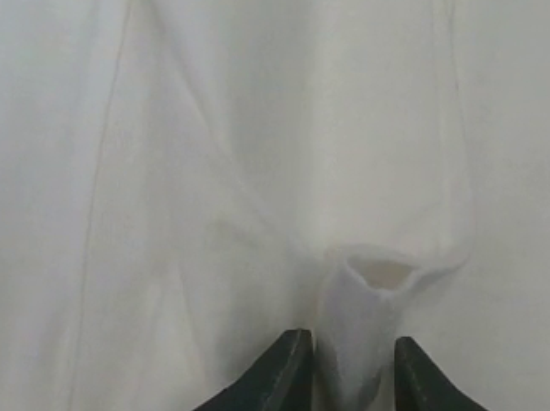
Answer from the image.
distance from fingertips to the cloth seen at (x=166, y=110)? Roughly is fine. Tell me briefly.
I'd put it at 7cm.
